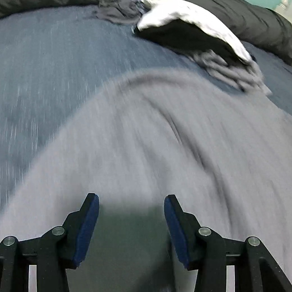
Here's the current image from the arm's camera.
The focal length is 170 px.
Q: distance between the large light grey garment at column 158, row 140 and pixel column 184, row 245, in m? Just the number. 0.144
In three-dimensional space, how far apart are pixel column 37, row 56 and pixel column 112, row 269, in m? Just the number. 0.363
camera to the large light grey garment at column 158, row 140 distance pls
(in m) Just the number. 0.206
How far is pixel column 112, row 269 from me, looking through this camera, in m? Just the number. 0.124
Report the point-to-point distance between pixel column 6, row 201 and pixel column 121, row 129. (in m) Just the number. 0.154
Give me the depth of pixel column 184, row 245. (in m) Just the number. 0.073
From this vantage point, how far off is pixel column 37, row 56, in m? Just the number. 0.256
